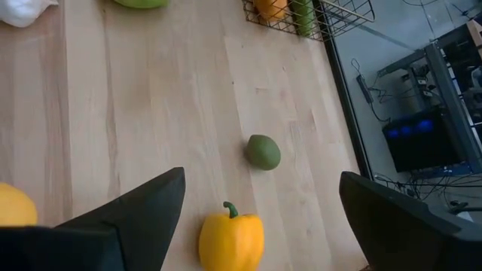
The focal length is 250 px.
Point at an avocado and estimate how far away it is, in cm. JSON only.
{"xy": [263, 152], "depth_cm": 36.9}
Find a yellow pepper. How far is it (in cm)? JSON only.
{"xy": [231, 239], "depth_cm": 27.2}
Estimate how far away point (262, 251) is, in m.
0.291
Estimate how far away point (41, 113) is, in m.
0.265
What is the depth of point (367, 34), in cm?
278.0
